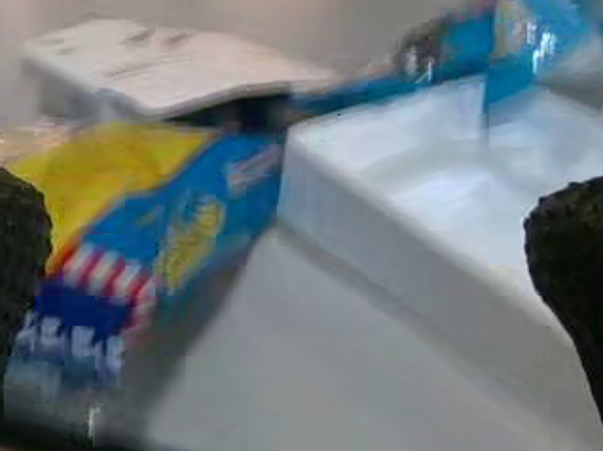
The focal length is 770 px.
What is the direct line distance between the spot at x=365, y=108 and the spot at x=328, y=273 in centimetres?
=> 6.2 centimetres.
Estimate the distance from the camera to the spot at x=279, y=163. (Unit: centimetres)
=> 25.6 centimetres.
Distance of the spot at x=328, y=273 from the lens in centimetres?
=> 24.9 centimetres.
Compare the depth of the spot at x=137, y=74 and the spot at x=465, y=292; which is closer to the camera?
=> The spot at x=465, y=292.
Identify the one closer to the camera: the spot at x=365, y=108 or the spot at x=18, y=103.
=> The spot at x=365, y=108.
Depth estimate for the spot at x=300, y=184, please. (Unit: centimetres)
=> 25.1 centimetres.
